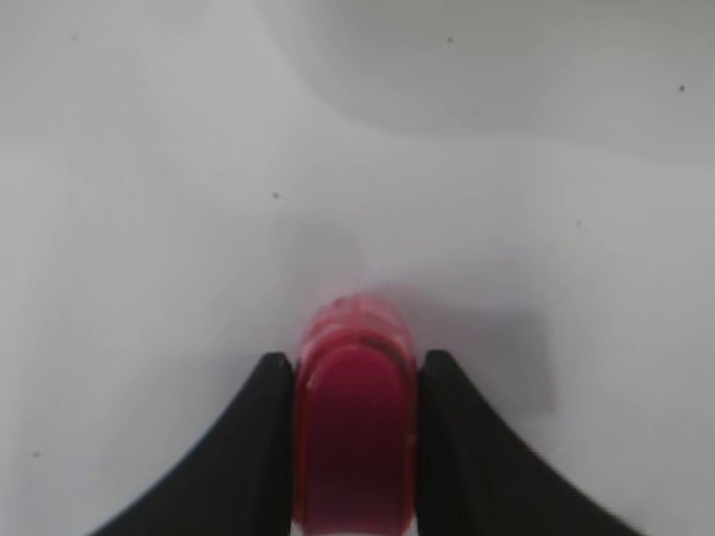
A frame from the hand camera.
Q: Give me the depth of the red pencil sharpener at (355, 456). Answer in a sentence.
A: That's 10.5 centimetres.
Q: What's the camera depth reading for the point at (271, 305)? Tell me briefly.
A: 13.4 centimetres, roughly.
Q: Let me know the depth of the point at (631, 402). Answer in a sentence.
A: It's 13.4 centimetres away.
